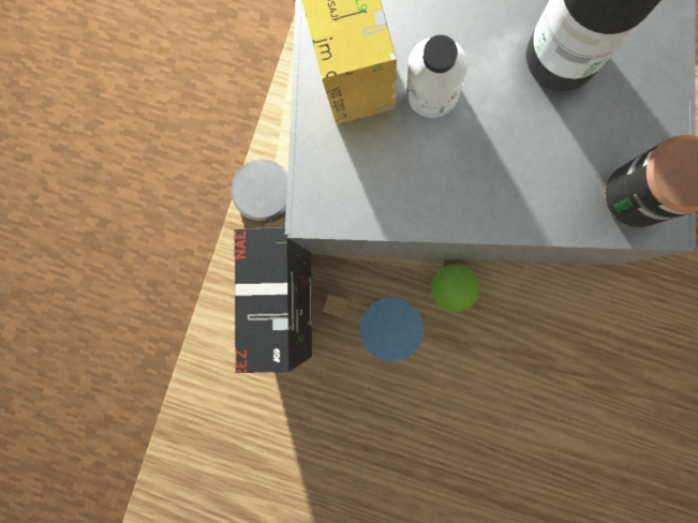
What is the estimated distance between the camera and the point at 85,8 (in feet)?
6.257

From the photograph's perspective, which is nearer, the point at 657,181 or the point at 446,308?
the point at 657,181

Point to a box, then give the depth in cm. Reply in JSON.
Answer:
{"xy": [350, 39], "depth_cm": 56.3}

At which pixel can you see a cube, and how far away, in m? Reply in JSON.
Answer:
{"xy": [335, 304], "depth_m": 0.922}

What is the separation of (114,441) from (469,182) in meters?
1.463

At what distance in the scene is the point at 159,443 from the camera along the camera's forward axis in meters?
0.952

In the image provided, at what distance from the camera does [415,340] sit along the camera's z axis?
934 mm

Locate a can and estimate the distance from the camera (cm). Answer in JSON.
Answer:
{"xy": [666, 182], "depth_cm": 56.2}

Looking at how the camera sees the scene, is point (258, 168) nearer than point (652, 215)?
No

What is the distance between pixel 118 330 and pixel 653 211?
1.548 metres

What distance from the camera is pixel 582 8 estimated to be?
1.721ft

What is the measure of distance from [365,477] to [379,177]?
44.3 centimetres

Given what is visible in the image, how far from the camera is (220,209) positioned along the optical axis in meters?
1.849

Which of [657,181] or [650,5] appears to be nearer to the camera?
[650,5]

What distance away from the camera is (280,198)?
92.4cm

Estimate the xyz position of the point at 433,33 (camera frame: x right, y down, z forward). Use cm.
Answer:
(8.8, -23.7, 70.6)

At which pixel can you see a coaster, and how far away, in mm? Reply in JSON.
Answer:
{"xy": [391, 329], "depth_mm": 937}

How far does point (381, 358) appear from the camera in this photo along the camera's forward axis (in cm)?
93.6

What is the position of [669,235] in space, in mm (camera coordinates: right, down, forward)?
(322, -26, 679)

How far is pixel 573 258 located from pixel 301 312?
1.124ft

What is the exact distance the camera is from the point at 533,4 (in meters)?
0.702
